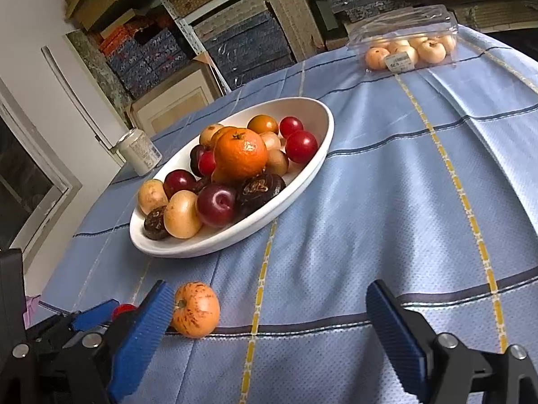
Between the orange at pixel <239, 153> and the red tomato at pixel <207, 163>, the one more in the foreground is the orange.
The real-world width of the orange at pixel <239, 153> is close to 4.4 cm.
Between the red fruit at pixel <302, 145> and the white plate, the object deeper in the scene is the white plate.
